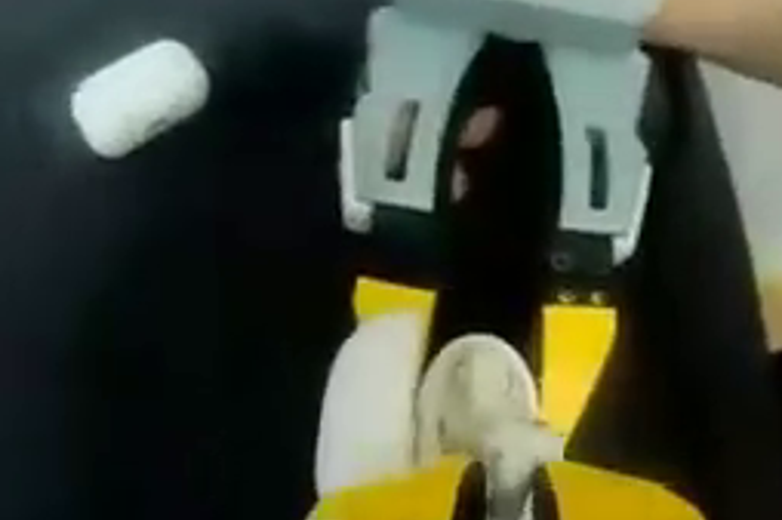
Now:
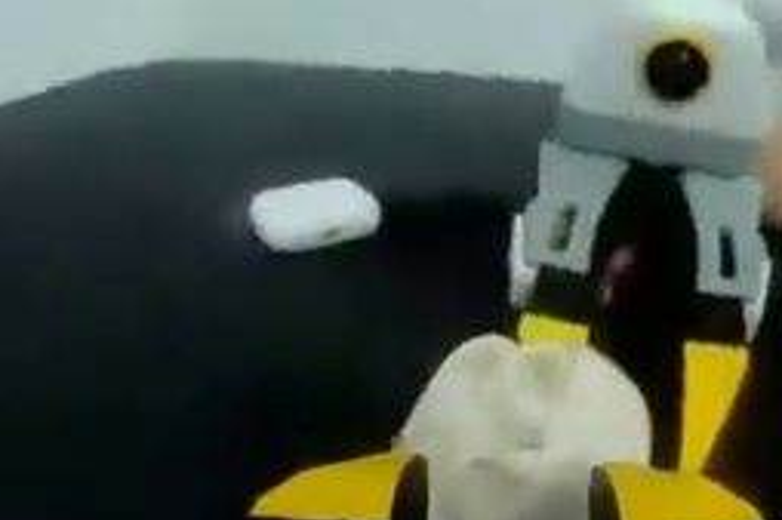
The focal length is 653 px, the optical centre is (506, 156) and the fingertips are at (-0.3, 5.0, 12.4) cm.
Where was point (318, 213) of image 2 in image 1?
[142, 101]
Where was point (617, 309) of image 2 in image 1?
[470, 205]
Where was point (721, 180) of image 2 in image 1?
[596, 59]
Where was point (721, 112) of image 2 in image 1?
out of view
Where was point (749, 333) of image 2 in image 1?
[620, 263]
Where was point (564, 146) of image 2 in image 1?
[405, 19]
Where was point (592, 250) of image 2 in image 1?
[438, 166]
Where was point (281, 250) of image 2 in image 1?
[109, 155]
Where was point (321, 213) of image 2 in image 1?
[146, 100]
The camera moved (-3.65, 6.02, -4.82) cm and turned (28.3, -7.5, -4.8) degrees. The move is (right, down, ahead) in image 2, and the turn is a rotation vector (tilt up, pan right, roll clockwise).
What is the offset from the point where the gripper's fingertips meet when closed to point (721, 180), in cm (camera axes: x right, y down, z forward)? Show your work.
In image 1: (596, 59)
Lens distortion: small
Corrected for the turn = (596, 59) rotated by (-28.3, 7.5, 4.8) degrees = (689, 407)
Shift in y = 407 - 180 = 227 px
Pixels from centre = 407 - 156 = 251 px
Depth = (focal length * move down - pixels from centre * move ahead) / shift = (653 * 6.02 - 251 * (-4.82)) / 227 = (3931.06 - (-1209.82)) / 227 = 5140.88 / 227 = 22.6 cm
Right of the camera: about 7.8 cm
Down from the camera: about 0.8 cm
Offset = (right, down, depth) - fingertips = (7.8, 0.8, 22.6) - (-0.3, 5.0, 12.4) = (8.1, -4.2, 10.2) cm
Between the fingers? no
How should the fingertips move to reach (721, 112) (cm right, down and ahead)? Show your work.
In image 1: out of view, so can't triangulate
Depth: about 21.8 cm
Right of the camera: about 7.5 cm
Down from the camera: about -1.5 cm
Offset = (right, down, depth) - fingertips = (7.5, -1.5, 21.8) - (-0.3, 5.0, 12.4) = (7.8, -6.5, 9.4) cm
Between the fingers? no
